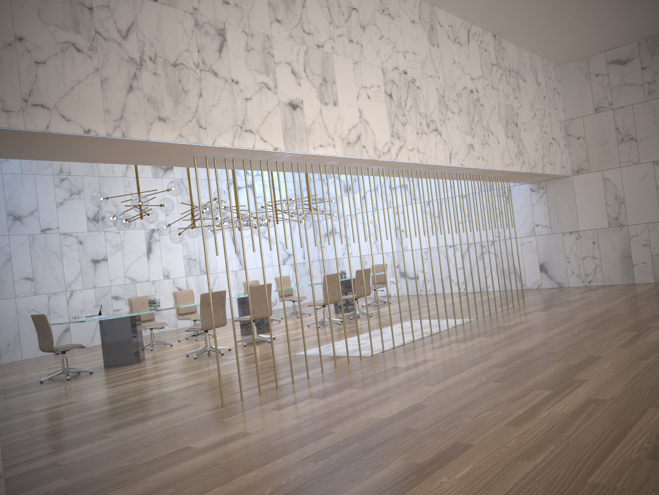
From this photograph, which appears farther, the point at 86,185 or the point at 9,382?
the point at 86,185

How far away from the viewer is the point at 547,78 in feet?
40.3

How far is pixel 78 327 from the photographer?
12268mm

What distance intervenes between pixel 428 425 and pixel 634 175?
32.9 ft

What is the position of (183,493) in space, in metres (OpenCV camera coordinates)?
(-0.89, 1.50, 3.48)

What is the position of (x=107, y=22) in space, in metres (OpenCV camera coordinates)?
(-1.83, -1.86, 4.71)

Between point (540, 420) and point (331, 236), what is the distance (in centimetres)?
1385

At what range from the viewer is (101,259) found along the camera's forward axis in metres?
12.8

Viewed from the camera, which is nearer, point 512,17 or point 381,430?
point 381,430

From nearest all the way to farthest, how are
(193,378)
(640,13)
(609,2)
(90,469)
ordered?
(90,469), (193,378), (609,2), (640,13)

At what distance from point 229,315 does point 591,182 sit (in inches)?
372

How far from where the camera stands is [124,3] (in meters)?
4.84

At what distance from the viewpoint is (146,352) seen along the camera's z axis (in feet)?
33.7

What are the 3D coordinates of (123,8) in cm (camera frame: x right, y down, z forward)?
(-175, -202, 483)

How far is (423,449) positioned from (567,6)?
854cm

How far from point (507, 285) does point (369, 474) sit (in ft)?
37.3

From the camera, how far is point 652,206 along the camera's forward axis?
1182 cm

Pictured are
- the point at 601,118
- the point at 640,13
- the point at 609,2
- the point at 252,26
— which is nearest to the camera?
the point at 252,26

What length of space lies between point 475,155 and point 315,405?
18.8ft

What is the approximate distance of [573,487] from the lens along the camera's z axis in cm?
294

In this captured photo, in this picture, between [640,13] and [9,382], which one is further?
[640,13]

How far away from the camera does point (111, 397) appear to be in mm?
6655

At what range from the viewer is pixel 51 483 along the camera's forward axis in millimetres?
3930
